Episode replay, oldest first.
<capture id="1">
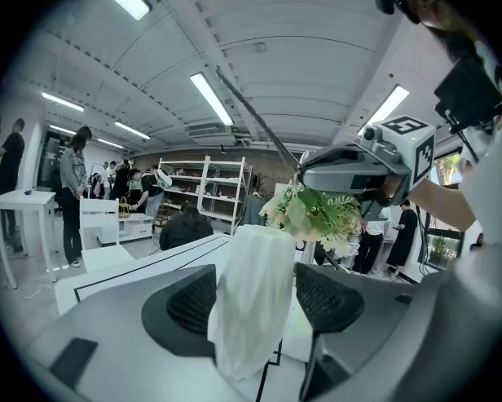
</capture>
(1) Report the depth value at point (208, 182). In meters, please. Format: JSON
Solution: {"estimate_m": 3.32}
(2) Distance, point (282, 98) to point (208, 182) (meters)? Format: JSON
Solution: {"estimate_m": 2.67}
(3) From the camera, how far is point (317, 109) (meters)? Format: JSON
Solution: {"estimate_m": 1.79}
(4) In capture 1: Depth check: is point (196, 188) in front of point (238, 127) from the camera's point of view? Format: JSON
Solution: {"estimate": false}
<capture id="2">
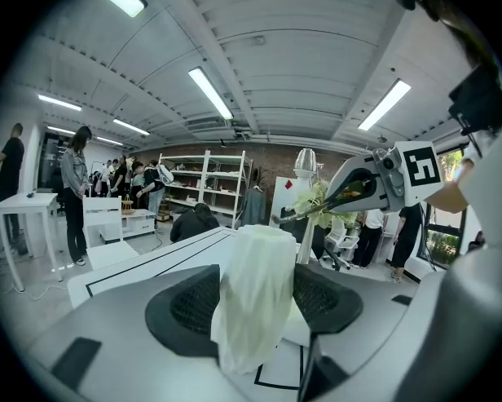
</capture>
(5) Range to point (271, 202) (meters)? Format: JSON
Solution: {"estimate_m": 3.07}
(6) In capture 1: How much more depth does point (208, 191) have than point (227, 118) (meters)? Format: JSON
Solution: {"estimate_m": 1.36}
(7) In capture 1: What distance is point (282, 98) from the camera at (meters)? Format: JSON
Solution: {"estimate_m": 1.76}
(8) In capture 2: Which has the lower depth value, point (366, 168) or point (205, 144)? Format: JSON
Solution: {"estimate": "point (366, 168)"}
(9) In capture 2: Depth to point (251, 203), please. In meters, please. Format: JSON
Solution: {"estimate_m": 2.71}
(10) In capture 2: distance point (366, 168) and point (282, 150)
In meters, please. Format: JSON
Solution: {"estimate_m": 3.23}
